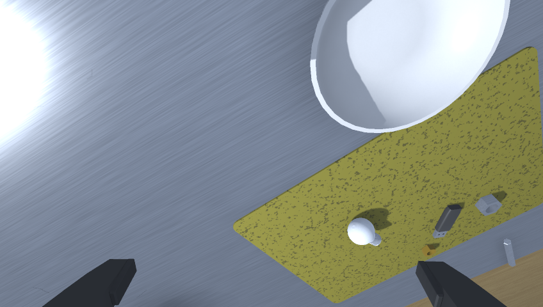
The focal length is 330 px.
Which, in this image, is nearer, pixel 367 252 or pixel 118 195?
pixel 118 195

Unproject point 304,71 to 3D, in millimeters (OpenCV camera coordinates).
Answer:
(21, -52, 209)

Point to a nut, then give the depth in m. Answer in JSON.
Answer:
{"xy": [488, 204], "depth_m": 0.326}

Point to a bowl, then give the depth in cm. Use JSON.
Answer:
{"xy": [400, 57], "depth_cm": 21.1}

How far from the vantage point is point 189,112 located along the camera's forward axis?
0.693 feet

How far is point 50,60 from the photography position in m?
0.176

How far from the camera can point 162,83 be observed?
196mm

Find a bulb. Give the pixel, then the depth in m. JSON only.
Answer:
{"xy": [363, 232], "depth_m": 0.295}

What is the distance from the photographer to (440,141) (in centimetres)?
27.1

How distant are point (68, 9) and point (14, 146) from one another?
0.317 feet

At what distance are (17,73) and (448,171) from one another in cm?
32.5

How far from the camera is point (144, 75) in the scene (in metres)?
0.191

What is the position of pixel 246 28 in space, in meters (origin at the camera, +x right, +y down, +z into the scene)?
(-0.014, -0.071, 0.185)

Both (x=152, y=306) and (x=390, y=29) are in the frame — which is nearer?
(x=390, y=29)

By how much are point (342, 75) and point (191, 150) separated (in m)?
0.114

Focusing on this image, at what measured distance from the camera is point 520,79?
246mm

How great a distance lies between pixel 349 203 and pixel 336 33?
161mm

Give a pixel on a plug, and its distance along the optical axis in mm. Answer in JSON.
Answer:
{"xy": [446, 220], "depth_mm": 334}

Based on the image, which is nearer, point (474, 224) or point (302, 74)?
point (302, 74)

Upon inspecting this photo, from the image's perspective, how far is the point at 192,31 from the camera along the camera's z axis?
18.1 cm

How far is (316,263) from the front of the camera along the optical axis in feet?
1.154
